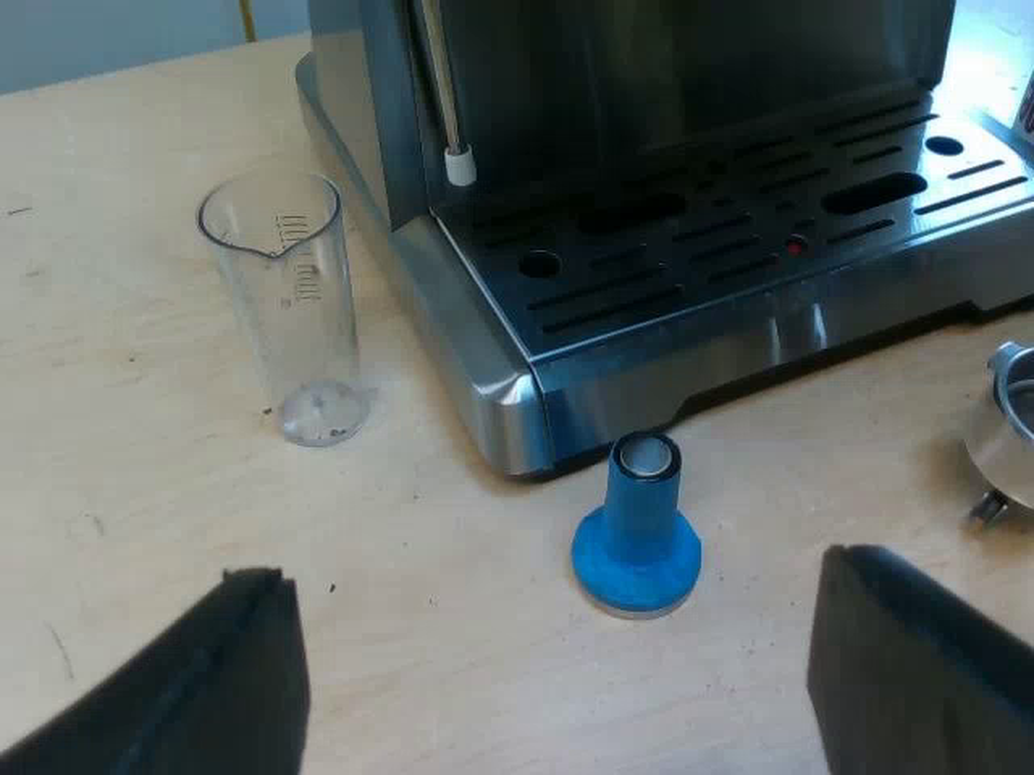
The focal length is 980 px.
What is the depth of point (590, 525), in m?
0.384
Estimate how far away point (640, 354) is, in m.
0.400
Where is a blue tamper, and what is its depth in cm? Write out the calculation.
Location: (638, 533)
Edges: (579, 524), (690, 524)
Size in the image = 690 - 579 = 111 px
Actual size ≈ 4.4 cm
Depth = focal length * actual size / size in the image = 980 * 4.4 / 111 = 38.8 cm
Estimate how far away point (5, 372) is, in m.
0.474
